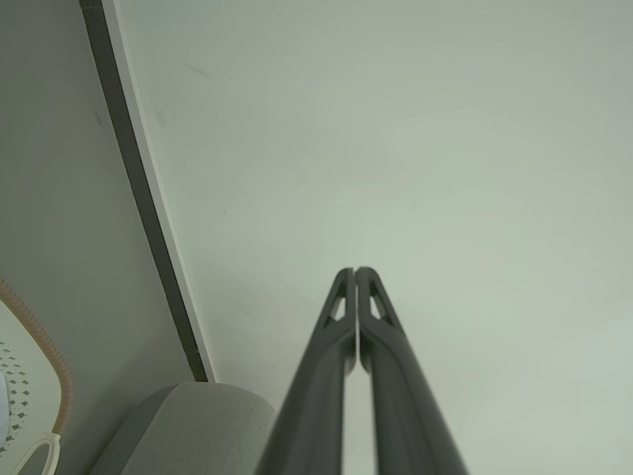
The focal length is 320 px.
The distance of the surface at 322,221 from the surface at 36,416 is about 21.1 inches.
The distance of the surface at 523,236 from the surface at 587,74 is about 12.6 inches.
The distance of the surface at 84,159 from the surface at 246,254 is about 13.7 inches.
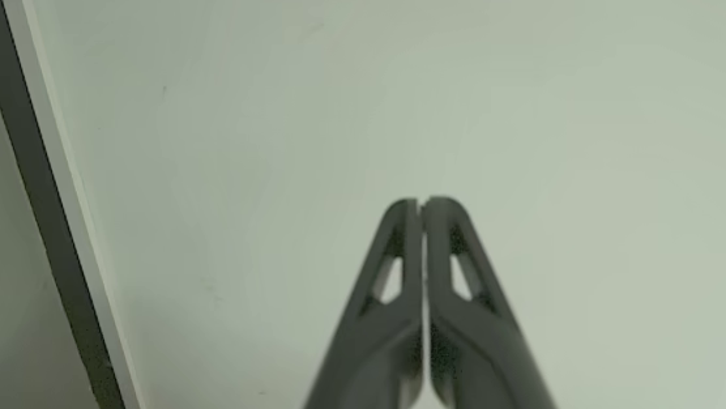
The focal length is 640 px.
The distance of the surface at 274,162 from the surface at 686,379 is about 24.8 inches.
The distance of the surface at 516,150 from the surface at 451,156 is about 2.9 inches.
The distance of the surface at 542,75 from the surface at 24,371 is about 28.1 inches.
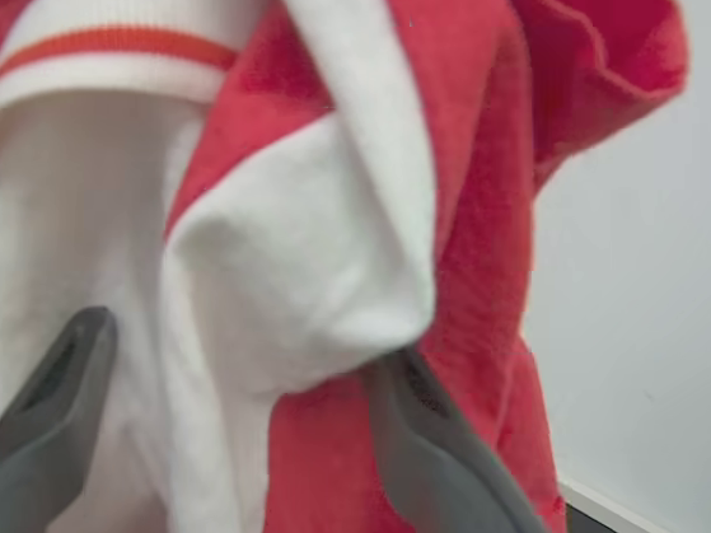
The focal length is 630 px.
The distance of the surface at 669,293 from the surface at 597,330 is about 3.0 inches.
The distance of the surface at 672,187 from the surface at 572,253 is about 4.2 inches.
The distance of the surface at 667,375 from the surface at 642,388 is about 1.1 inches.
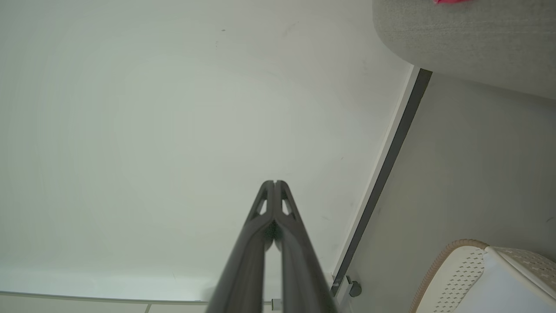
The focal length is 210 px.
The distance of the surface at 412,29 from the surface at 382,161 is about 21.0 inches.
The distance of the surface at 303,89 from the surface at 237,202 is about 18.0 inches.
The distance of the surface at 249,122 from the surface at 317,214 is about 17.9 inches.
